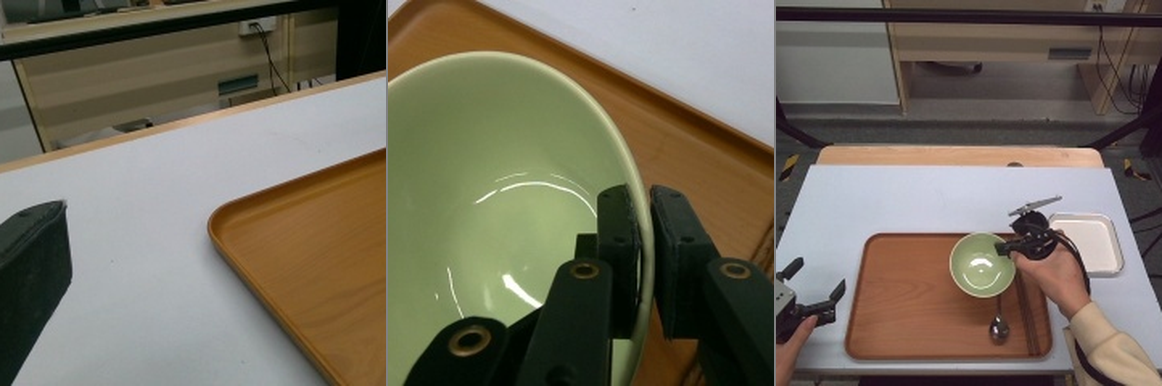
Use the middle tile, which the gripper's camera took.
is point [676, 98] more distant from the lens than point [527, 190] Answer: yes
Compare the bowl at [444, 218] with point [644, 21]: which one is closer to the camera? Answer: That's the bowl at [444, 218].
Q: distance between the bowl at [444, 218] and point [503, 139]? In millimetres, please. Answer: The distance is about 40 mm.
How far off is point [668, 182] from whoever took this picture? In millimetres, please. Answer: 185 mm or so.
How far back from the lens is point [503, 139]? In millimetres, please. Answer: 120 mm or so.
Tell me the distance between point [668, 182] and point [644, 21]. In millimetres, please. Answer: About 120 mm.
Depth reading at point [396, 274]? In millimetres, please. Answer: 124 mm from the camera.
